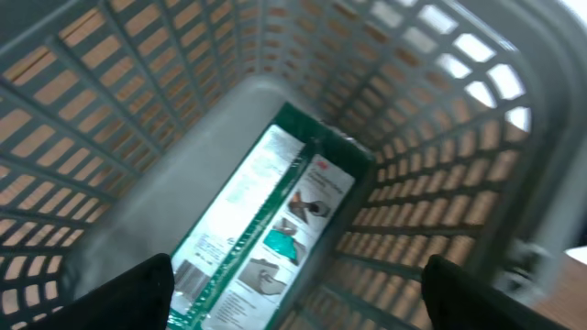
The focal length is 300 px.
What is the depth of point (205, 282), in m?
0.33
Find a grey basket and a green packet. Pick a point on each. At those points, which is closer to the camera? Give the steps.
Grey basket: pixel (148, 82), depth ≈ 24.2 cm
Green packet: pixel (243, 251), depth ≈ 34.1 cm
Comparison: 24.2 < 34.1
Answer: grey basket
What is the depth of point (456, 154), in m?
0.26
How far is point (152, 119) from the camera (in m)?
0.28
